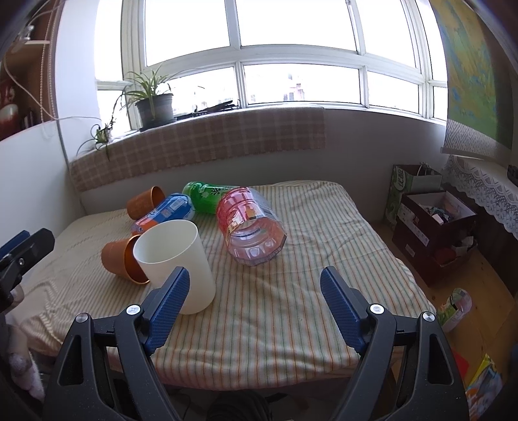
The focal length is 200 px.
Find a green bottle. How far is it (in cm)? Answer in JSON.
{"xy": [206, 196], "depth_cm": 37.3}
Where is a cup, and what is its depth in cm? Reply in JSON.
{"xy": [142, 203], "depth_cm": 38.5}
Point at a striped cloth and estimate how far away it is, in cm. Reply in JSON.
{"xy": [268, 331], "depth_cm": 18.2}
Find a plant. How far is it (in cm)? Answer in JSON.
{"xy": [150, 84], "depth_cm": 50.5}
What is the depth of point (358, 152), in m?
0.56
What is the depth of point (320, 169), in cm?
58.4
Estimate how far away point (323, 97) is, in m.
1.14
